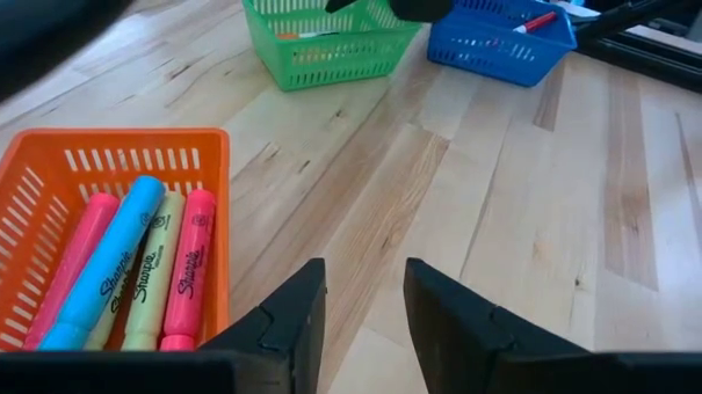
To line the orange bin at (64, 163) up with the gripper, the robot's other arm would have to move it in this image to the right.
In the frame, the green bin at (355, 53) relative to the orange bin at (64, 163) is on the right.
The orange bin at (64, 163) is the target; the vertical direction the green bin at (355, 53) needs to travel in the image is down.
